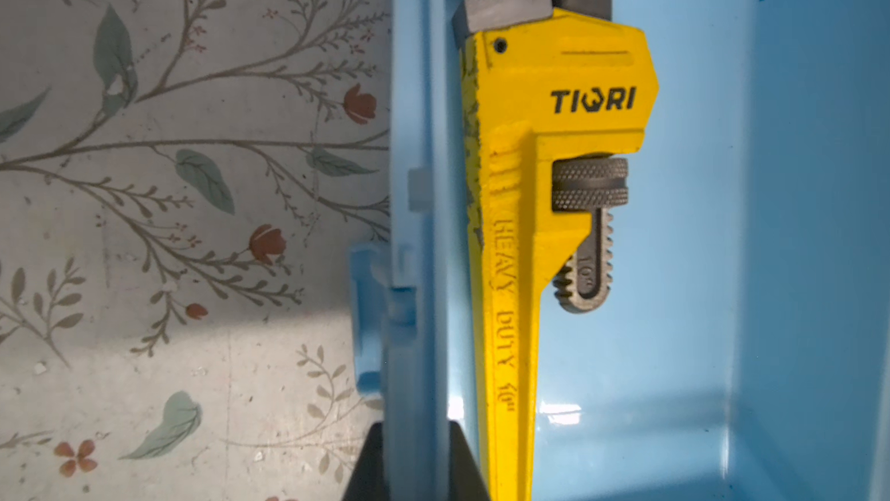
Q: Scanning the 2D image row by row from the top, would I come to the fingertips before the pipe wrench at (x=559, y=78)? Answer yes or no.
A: No.
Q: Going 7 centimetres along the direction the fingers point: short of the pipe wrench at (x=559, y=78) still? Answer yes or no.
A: No
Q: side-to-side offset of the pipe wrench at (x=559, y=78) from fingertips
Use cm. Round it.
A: 4 centimetres to the right or so.
